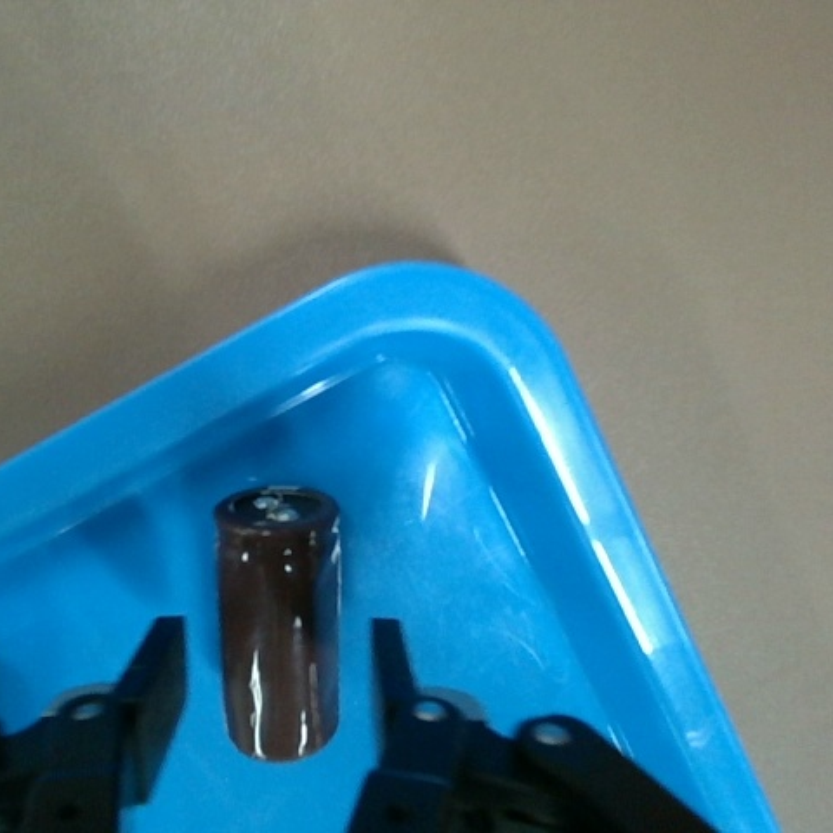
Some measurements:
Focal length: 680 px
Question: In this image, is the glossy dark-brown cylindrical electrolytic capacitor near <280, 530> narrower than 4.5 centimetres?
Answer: yes

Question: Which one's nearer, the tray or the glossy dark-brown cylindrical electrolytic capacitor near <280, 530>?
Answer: glossy dark-brown cylindrical electrolytic capacitor

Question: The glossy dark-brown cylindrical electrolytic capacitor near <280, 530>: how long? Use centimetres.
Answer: 6.0

